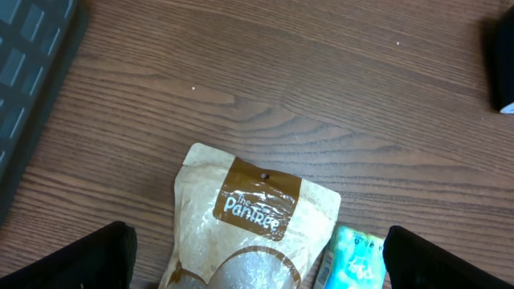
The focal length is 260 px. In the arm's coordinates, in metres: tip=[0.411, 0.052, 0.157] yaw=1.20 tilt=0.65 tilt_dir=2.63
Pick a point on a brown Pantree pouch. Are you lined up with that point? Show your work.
Brown Pantree pouch: at (255, 215)
Spot straight below the gripper: (240, 211)
Offset right in the image ≈ 0.013 m
Offset up in the image ≈ -0.003 m
Image right, in the arm's axes = (cos(yaw), sin(yaw)) = (cos(1.20), sin(1.20)) = (0.362, 0.932)
Image up, in the arm's axes = (-sin(yaw), cos(yaw)) = (-0.932, 0.362)
Move = offset right × image right + offset up × image up = 0.013 × (0.362, 0.932) + (-0.003) × (-0.932, 0.362) = (0.008, 0.011) m
Goal = tip + move = (0.411, 0.052) + (0.008, 0.011) = (0.419, 0.063) m
Length of the move = √(0.008² + 0.011²) = 0.014 m
Lined up (within 0.02 m)? 0.014 < 0.02, so yes
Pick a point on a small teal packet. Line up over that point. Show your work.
Small teal packet: at (352, 270)
Spot straight below the gripper: (240, 211)
Offset right in the image ≈ 0.099 m
Offset up in the image ≈ -0.051 m
Image right, in the arm's axes = (cos(yaw), sin(yaw)) = (cos(1.20), sin(1.20)) = (0.362, 0.932)
Image up, in the arm's axes = (-sin(yaw), cos(yaw)) = (-0.932, 0.362)
Move = offset right × image right + offset up × image up = 0.099 × (0.362, 0.932) + (-0.051) × (-0.932, 0.362) = (0.083, 0.074) m
Goal = tip + move = (0.411, 0.052) + (0.083, 0.074) = (0.494, 0.126) m
Length of the move = √(0.083² + 0.074²) = 0.111 m
Lined up already (within 0.02 m)? 0.111 ≥ 0.02, so no
